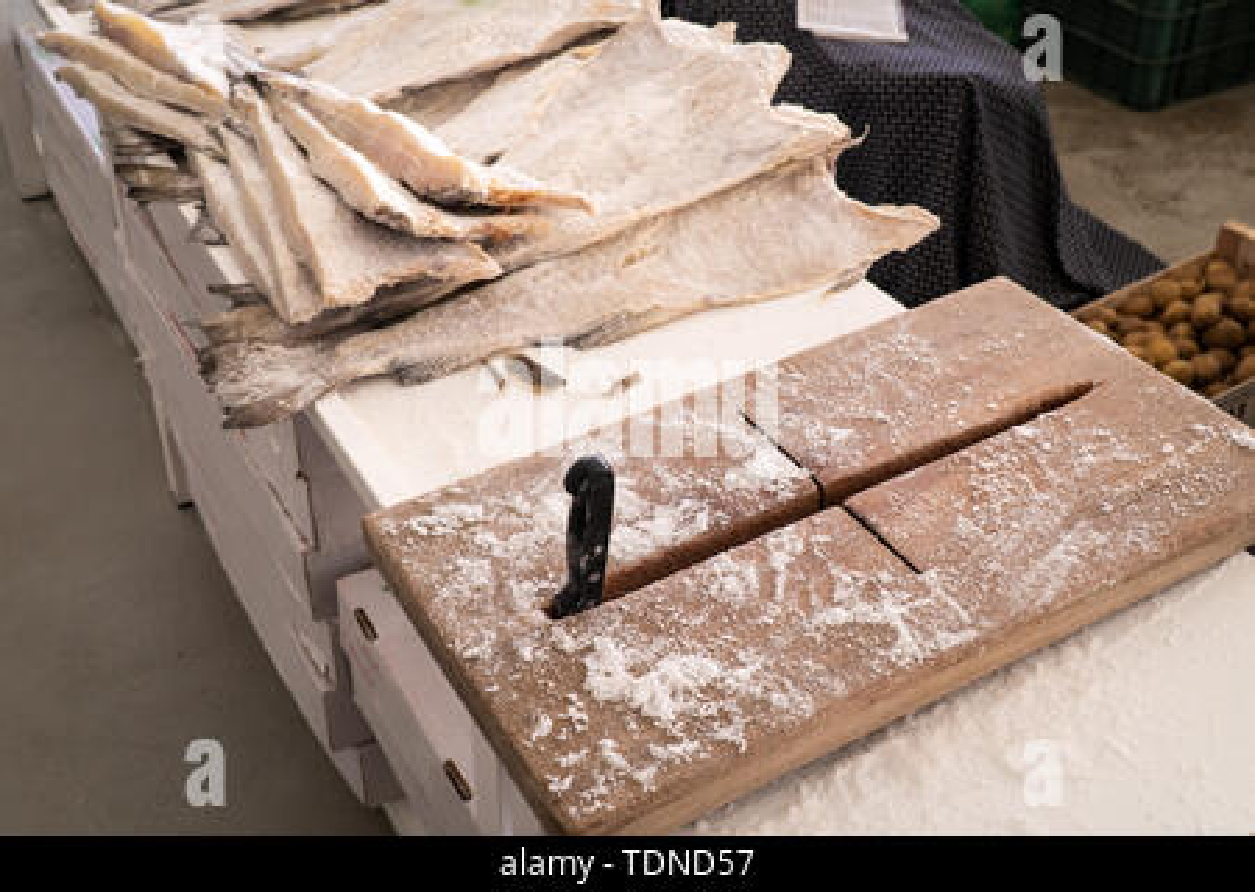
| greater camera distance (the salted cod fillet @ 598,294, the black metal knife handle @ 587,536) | the salted cod fillet |
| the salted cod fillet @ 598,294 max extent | 0.7 metres |
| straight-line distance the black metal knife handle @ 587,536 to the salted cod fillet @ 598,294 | 0.4 metres |
